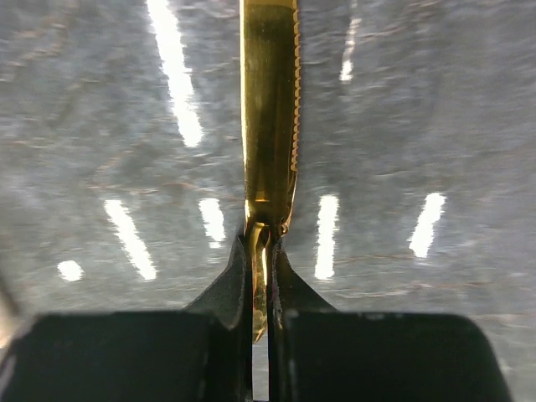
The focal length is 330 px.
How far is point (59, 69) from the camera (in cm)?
10.1
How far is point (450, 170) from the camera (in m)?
0.119
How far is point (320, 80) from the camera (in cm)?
10.0
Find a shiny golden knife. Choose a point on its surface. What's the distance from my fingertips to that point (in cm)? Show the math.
Where the fingertips would meet: at (262, 247), depth ≈ 14.9 cm
Shiny golden knife: at (269, 21), depth ≈ 8.8 cm
Forward = object depth - fingertip depth = 8.8 - 14.9 = -6.1 cm
Right of the fingertips ≈ 0.3 cm
Down from the fingertips ≈ -7.0 cm
Total distance = √(forward² + right² + down²) = √((-6.1)² + 0.3² + (-7.0)²) = 9.3 cm
